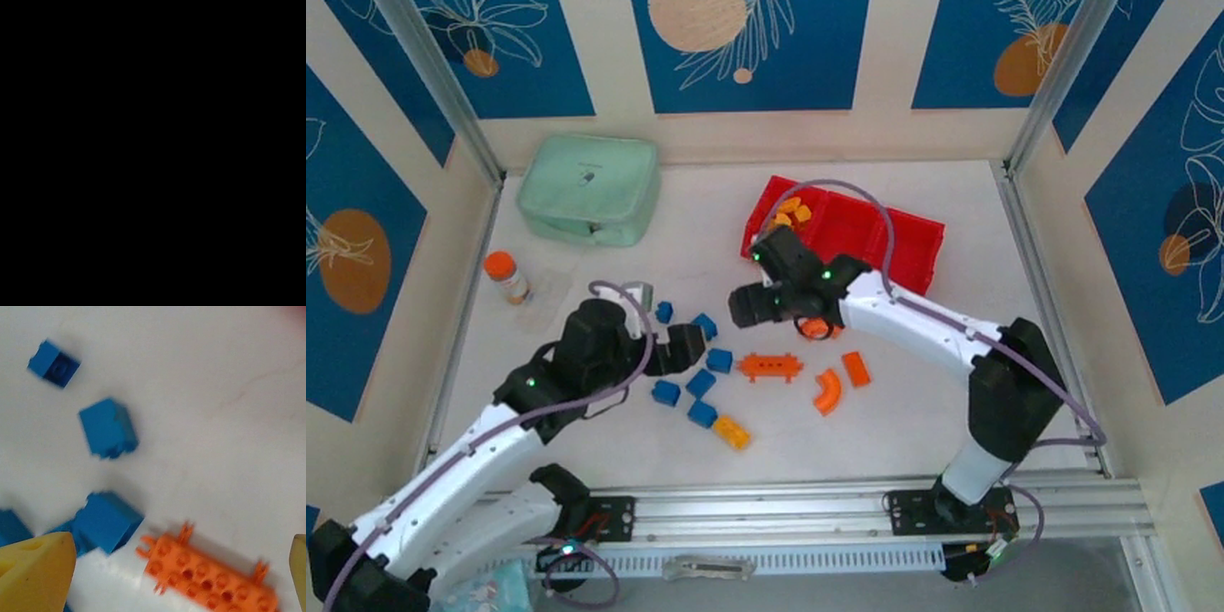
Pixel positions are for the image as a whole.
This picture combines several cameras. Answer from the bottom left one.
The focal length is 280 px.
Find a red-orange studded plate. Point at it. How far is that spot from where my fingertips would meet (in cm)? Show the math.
Where the fingertips would meet: at (183, 546), depth ≈ 9.4 cm
Red-orange studded plate: at (209, 581), depth ≈ 20.7 cm
Ahead = object depth − fingertip depth = 20.7 − 9.4 = 11.3 cm
Right of the fingertips ≈ 2.1 cm
Down from the fingertips ≈ 6.7 cm
Distance = √(ahead² + right² + down²) = √(11.3² + 2.1² + 6.7²) = 13.3 cm
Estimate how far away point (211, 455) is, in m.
0.231
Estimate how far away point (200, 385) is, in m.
0.238
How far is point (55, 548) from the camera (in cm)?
8.1
